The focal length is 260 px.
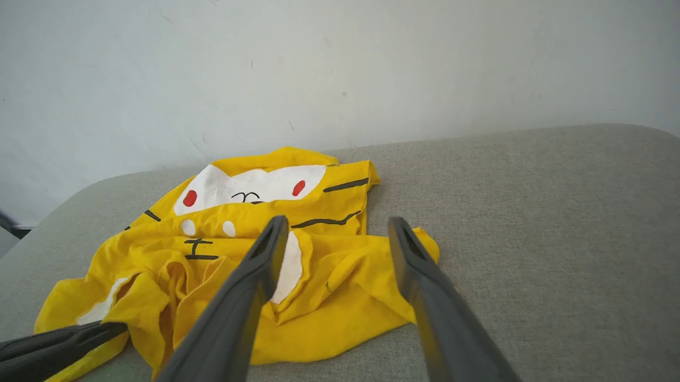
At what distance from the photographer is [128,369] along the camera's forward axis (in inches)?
8.36

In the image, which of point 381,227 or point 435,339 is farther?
point 381,227

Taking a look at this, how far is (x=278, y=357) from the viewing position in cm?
18.4

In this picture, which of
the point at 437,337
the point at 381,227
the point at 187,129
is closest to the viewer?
the point at 437,337

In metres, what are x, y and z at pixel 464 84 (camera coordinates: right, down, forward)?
(0.205, -0.169, 0.419)

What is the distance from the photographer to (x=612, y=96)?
1.259 ft

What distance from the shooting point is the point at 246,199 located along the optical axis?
33.8 cm

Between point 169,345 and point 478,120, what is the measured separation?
1.699ft

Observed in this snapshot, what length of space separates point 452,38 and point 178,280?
1.496 feet

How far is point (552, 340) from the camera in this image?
0.162 meters

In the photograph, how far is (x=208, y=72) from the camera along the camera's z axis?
49.4 centimetres

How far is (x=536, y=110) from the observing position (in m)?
0.425

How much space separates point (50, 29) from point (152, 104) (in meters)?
0.228

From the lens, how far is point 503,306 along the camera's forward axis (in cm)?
18.4

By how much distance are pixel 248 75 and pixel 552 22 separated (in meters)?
0.476

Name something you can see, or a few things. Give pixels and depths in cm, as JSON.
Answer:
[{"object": "garment", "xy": [159, 249], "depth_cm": 27.5}, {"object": "pale wall", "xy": [340, 63], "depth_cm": 43.6}]

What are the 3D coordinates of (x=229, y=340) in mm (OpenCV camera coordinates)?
(-25, 36, 62)
